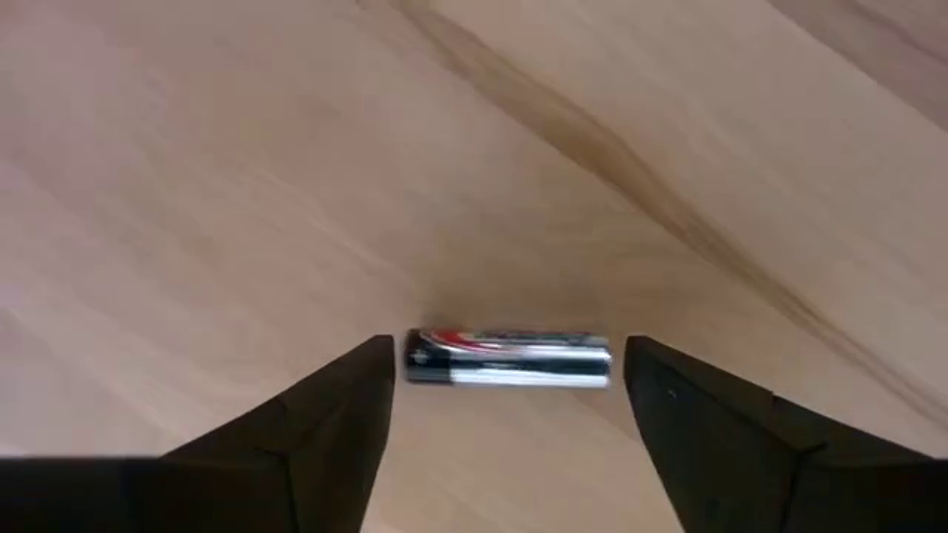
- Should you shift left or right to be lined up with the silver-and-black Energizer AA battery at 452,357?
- Left
